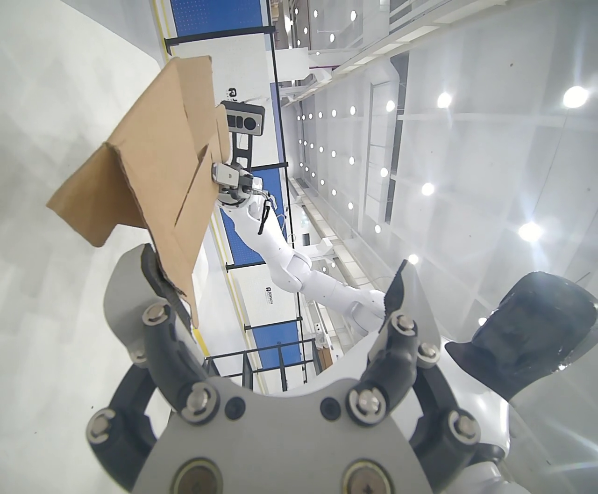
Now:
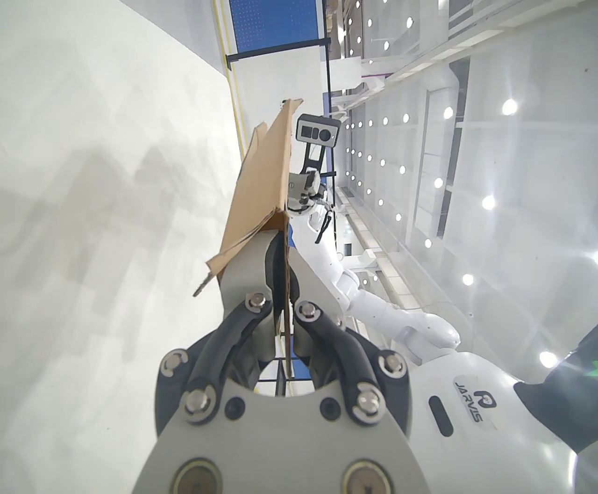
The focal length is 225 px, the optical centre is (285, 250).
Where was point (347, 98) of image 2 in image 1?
[297, 89]
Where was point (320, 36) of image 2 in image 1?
[264, 24]
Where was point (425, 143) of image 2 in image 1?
[371, 134]
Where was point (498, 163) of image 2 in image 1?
[434, 152]
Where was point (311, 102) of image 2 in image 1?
[260, 93]
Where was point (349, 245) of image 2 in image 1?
[307, 235]
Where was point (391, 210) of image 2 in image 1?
[343, 199]
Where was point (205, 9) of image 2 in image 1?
out of view
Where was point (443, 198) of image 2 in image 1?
[389, 186]
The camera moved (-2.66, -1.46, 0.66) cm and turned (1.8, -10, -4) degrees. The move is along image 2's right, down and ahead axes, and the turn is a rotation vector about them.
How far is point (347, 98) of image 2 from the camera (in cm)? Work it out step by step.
In image 1: (297, 89)
Lens distortion: small
With the camera's turn undone = (297, 89) rotated by (-1.8, 10, 4) degrees = (348, 98)
Parallax in x = 348 - 347 = 1 px, too small to triangulate
Estimated depth: about 550.6 cm
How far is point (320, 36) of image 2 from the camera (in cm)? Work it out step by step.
In image 1: (264, 24)
Lens distortion: too large to triangulate
Estimated depth: about 233.5 cm
